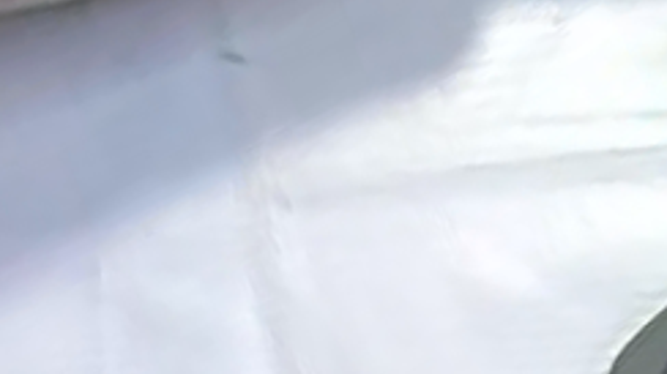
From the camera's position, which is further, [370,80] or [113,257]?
[370,80]

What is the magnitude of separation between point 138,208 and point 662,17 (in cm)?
15.2

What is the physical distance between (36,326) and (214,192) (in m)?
0.054

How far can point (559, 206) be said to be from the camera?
1.236ft

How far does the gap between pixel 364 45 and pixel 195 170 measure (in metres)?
0.065

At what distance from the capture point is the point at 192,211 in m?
0.367

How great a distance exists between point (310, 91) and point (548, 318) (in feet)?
0.296

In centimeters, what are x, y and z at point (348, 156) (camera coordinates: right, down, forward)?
(0.4, -0.7, 38.7)

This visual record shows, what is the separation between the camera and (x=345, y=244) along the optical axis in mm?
365

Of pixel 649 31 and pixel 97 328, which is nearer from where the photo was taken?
pixel 97 328

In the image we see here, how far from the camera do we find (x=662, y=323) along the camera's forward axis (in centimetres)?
34.7

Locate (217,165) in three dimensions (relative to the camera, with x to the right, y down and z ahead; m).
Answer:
(-0.027, -0.005, 0.380)

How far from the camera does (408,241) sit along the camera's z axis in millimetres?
367

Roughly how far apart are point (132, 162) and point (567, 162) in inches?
4.06

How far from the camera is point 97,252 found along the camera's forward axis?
1.185 feet

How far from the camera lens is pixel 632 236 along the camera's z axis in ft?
1.210

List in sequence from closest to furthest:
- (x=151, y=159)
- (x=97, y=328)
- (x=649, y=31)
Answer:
1. (x=97, y=328)
2. (x=151, y=159)
3. (x=649, y=31)

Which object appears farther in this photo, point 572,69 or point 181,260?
point 572,69

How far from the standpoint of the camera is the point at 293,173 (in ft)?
1.246

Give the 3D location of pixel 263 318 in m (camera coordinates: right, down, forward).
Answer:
(-0.015, 0.028, 0.344)

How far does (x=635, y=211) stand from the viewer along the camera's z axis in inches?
14.77

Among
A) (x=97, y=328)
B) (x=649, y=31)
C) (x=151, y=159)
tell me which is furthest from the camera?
(x=649, y=31)
